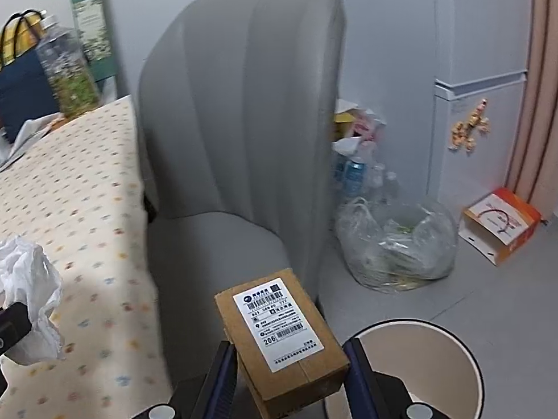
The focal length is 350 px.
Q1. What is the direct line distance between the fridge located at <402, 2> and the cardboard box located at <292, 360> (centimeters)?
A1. 96.1 cm

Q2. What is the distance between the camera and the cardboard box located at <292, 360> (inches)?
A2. 4.3 in

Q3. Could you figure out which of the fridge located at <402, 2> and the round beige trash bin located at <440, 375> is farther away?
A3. the fridge

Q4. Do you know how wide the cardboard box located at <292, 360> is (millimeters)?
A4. 31 mm

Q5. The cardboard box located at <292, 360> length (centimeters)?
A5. 4.8 cm

